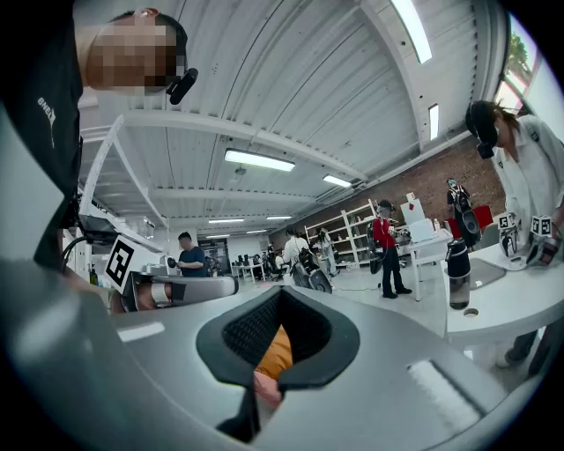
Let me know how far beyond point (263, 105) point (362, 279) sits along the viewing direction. Measured from the camera, point (362, 279) sits behind point (263, 105) by 146 centimetres.
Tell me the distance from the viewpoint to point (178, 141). Judging by eye, point (178, 141) is 160 centimetres from the camera.
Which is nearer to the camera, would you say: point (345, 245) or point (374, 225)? Between point (345, 245) and point (374, 225), the lens is nearest to point (374, 225).
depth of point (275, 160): Point (275, 160) sits 212 centimetres from the camera.
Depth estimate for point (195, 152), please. The camera sees point (195, 152) at a depth of 195 centimetres.
